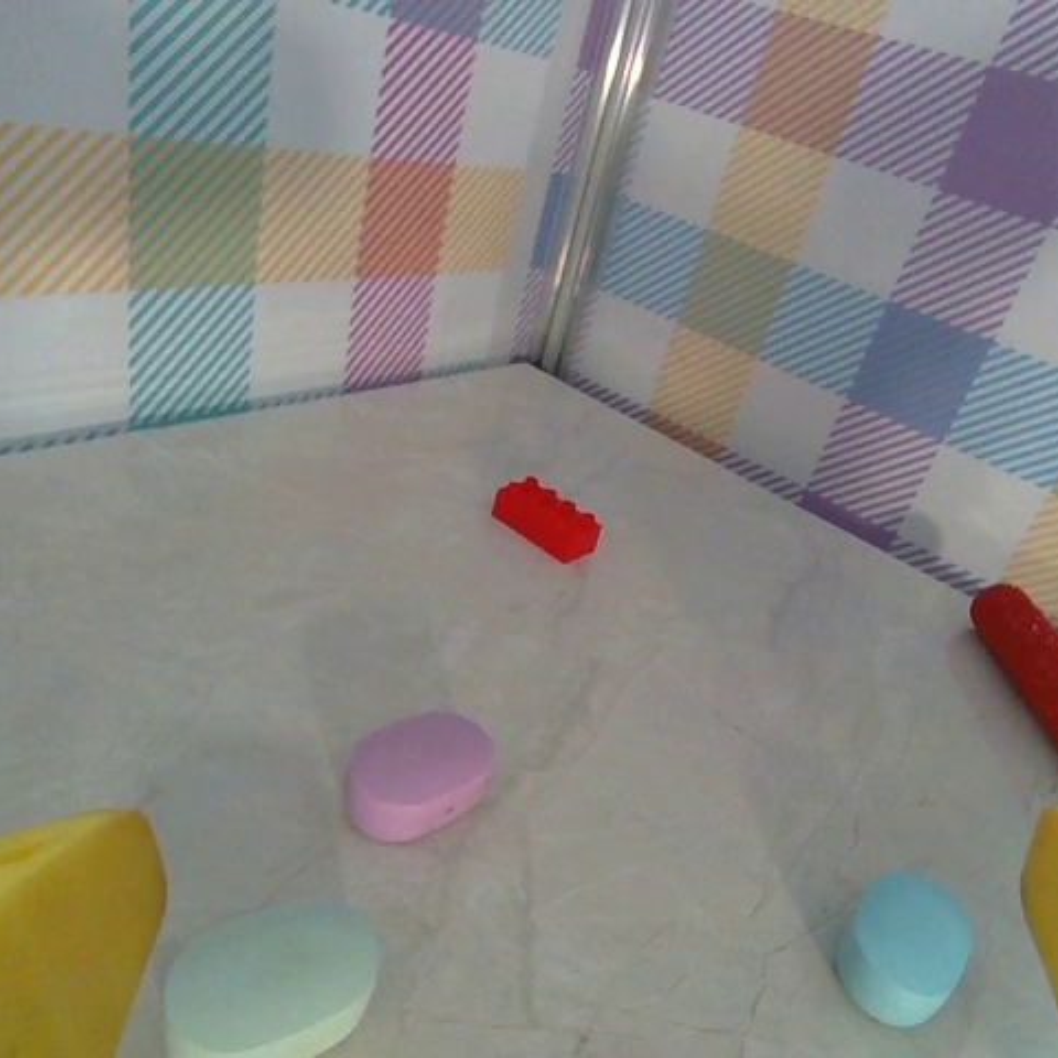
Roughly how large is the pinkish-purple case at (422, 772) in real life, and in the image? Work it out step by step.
Actual size ≈ 5.9 cm
Edges: (346, 806), (491, 742)
Size in pixels = √((491 - 346)² + (806 - 742)²) = 158 px
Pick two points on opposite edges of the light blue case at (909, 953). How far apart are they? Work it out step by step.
Actual size ≈ 4.2 cm
Edges: (850, 923), (960, 979)
Size in pixels = √((960 - 850)² + (979 - 923)²) = 123 px
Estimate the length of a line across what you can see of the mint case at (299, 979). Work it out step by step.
Actual size ≈ 5.7 cm
Edges: (166, 979), (375, 979)
Size in pixels = 375 - 166 = 209 px
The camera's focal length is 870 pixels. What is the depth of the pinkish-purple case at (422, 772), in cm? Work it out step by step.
Distance = focal length × actual size / size in pixels = 870 × 5.9 / 158 = 32.5 cm
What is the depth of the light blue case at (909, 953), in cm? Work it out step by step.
Distance = focal length × actual size / size in pixels = 870 × 4.2 / 123 = 29.7 cm
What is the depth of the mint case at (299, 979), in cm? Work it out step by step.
Distance = focal length × actual size / size in pixels = 870 × 5.7 / 209 = 23.7 cm
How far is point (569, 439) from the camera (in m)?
0.697
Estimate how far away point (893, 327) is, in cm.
70.4
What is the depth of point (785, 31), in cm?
69.1
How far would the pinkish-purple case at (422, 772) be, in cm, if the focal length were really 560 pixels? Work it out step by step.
Distance = focal length × actual size / size in pixels = 560 × 5.9 / 158 = 20.9 cm
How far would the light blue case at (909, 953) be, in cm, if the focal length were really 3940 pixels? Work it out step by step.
Distance = focal length × actual size / size in pixels = 3940 × 4.2 / 123 = 134.5 cm
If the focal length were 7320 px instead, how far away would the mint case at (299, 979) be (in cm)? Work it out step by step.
Distance = focal length × actual size / size in pixels = 7320 × 5.7 / 209 = 199.6 cm
